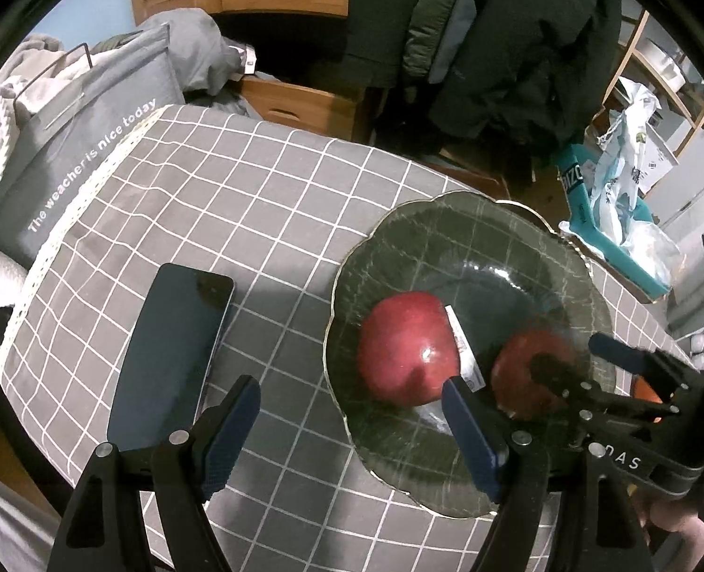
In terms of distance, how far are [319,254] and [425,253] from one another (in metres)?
0.092

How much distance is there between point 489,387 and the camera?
0.204 metres

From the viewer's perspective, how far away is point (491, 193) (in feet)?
2.075

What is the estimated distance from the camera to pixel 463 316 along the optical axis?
0.230m

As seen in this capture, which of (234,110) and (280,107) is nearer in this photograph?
(234,110)

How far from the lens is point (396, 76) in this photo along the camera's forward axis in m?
0.399

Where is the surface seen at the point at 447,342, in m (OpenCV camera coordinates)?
(0.055, 0.032, 0.158)

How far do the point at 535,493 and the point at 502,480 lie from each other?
0.044 ft

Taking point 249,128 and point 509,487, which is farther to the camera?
point 249,128

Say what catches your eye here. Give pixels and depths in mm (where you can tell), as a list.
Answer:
- dark green glass plate (483, 248)
- dark phone (173, 342): 183 mm
- darker red apple (523, 375): 161 mm
- grey bag (84, 140)

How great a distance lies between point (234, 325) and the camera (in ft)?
0.680

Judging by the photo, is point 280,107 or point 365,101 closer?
point 365,101

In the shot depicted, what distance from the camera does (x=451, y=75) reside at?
1.096 ft

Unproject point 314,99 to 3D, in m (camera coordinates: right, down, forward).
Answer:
(-0.087, -0.449, 0.584)

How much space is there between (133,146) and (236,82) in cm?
50.7

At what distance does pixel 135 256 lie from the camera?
0.675ft

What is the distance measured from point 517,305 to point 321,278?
7.10 inches

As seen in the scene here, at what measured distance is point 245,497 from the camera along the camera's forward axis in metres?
0.150
